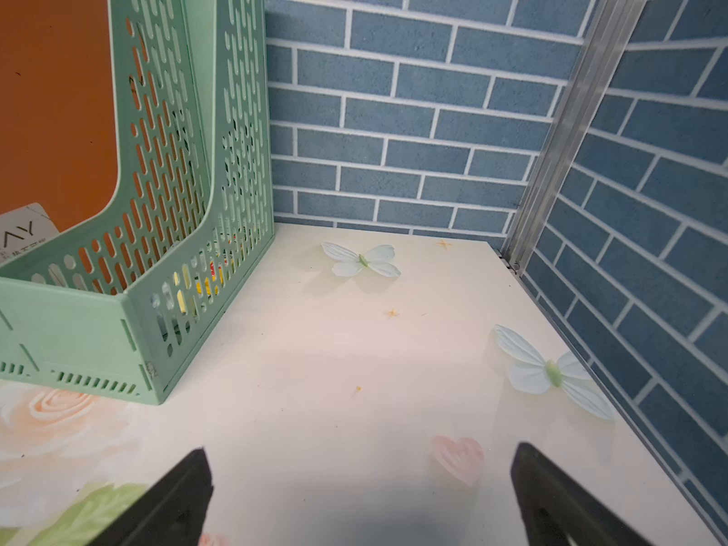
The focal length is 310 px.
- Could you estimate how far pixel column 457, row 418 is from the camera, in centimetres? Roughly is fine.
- Looks like 25 cm.
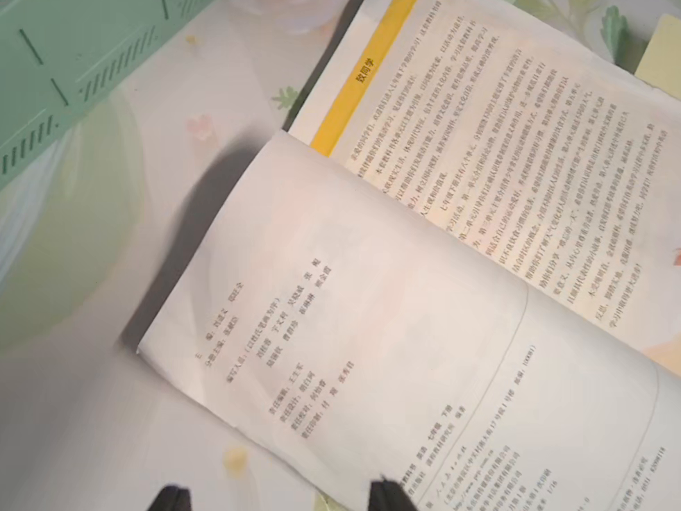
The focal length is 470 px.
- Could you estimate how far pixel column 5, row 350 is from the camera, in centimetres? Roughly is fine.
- Looks like 23 cm.
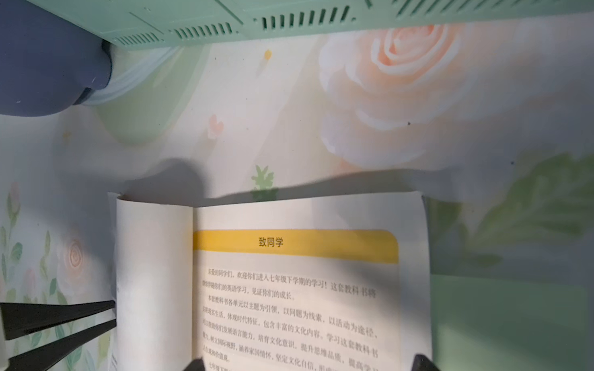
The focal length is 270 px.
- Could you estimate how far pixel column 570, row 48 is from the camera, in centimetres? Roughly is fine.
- Looks like 11 cm.
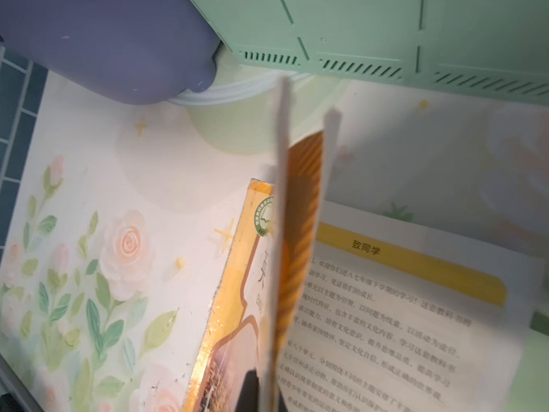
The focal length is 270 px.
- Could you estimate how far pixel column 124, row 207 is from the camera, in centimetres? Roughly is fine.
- Looks like 31 cm.
